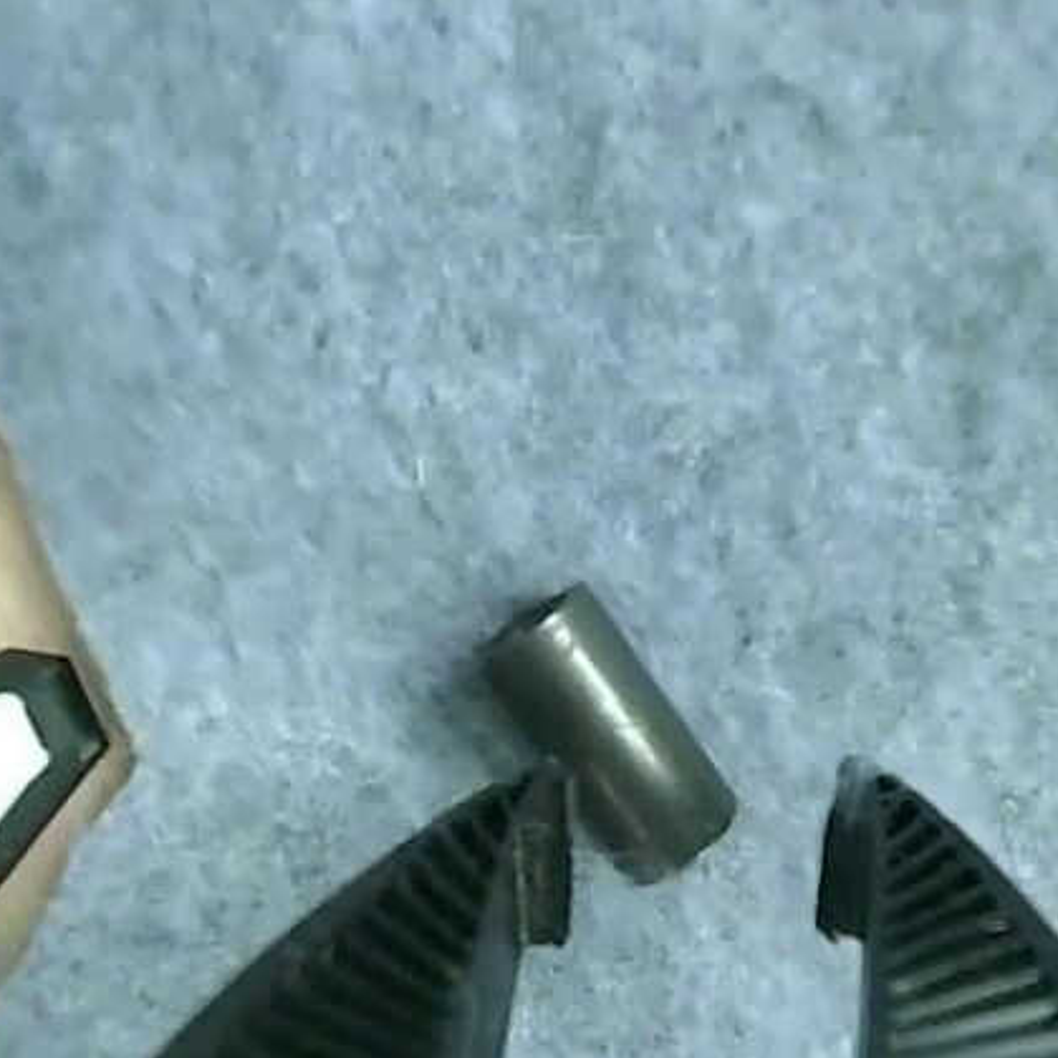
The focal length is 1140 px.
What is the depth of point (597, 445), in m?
0.144
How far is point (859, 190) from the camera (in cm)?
13.9
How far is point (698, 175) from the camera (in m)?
0.139
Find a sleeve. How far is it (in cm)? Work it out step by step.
Pixel: (612, 736)
Opposite edges: (520, 611), (696, 857)
Apparent size = √((696 - 520)² + (857 - 611)²) = 302 px
Real size ≈ 3.6 cm
Depth = focal length × real size / apparent size = 1140 × 3.6 / 302 = 13.6 cm
